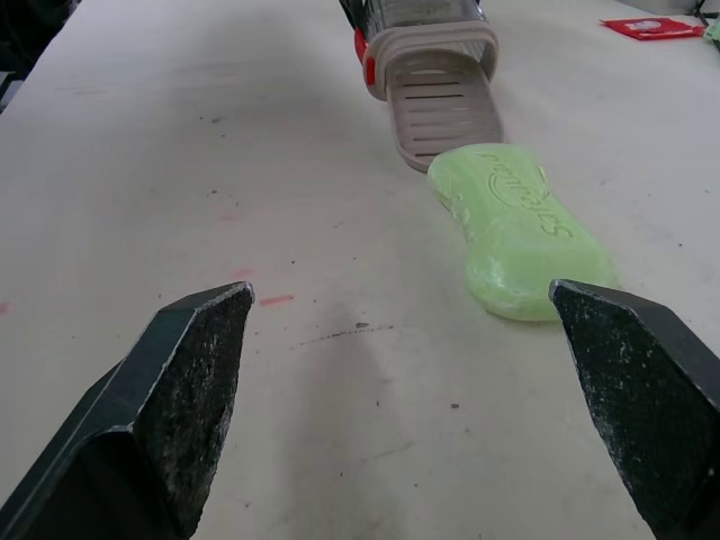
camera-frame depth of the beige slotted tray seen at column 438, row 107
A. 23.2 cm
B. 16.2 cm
A
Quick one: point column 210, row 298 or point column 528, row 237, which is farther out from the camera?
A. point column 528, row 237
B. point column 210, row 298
A
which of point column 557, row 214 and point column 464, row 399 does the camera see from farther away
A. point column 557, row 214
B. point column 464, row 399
A
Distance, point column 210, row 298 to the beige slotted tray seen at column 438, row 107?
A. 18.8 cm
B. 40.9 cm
A
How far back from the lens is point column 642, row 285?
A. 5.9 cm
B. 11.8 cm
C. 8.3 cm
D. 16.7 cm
D
